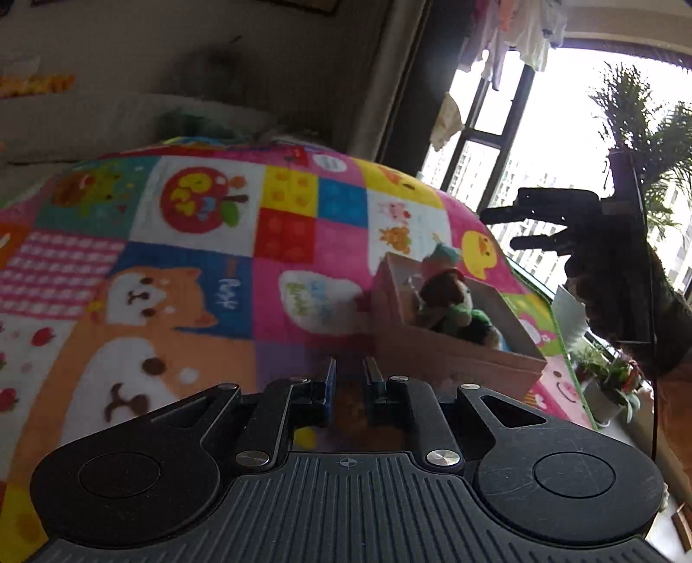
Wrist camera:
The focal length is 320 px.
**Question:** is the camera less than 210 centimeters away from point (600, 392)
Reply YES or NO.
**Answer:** YES

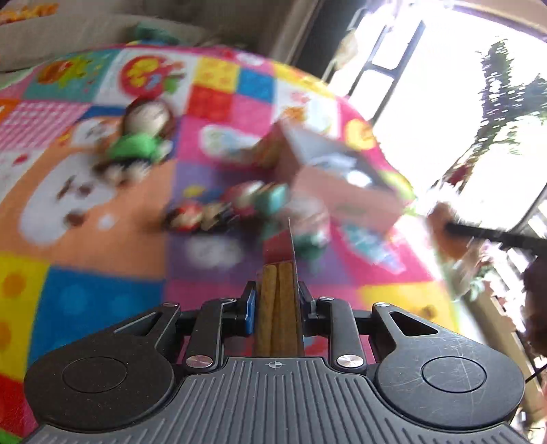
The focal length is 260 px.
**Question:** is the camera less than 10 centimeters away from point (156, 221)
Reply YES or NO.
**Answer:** NO

